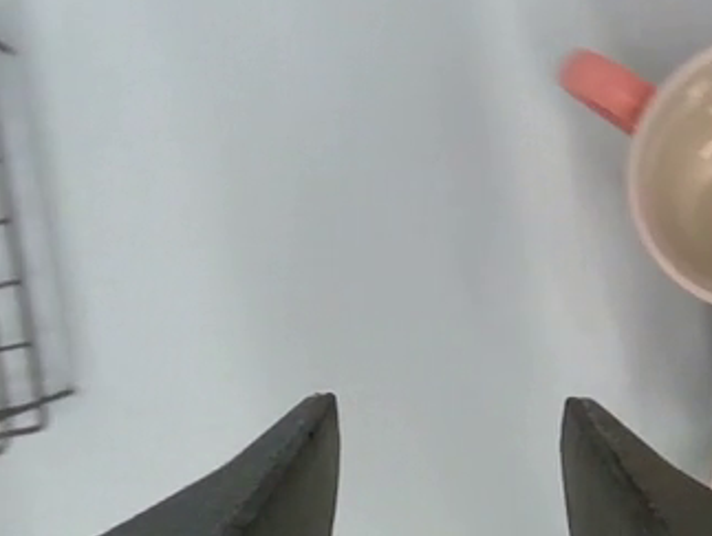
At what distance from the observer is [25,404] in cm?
44.8

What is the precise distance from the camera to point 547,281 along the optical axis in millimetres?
356

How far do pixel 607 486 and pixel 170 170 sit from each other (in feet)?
1.133

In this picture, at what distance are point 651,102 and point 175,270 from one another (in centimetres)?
25.1

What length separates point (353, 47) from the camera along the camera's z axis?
387mm

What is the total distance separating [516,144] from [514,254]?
0.151ft

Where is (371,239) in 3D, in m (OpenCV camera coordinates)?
(0.007, -0.012, 0.384)

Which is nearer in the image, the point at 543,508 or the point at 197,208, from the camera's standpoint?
the point at 543,508

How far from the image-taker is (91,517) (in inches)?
17.29

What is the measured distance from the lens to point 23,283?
1.479ft

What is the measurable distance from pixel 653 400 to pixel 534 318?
0.195ft

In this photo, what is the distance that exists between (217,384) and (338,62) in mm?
158

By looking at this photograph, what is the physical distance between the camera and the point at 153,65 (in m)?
0.424

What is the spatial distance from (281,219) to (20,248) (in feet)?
0.469

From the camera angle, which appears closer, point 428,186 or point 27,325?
point 428,186

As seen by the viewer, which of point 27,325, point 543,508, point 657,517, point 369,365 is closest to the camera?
point 657,517

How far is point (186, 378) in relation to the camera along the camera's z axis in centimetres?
41.9

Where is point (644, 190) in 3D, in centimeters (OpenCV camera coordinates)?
(8.9, -2.4, 25.8)

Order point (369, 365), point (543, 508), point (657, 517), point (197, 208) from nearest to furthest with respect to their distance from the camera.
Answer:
1. point (657, 517)
2. point (543, 508)
3. point (369, 365)
4. point (197, 208)

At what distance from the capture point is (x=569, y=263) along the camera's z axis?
352mm

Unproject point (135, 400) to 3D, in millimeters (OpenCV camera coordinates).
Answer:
(-106, 65, 429)

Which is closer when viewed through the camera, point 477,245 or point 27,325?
point 477,245

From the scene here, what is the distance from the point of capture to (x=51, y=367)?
0.446m
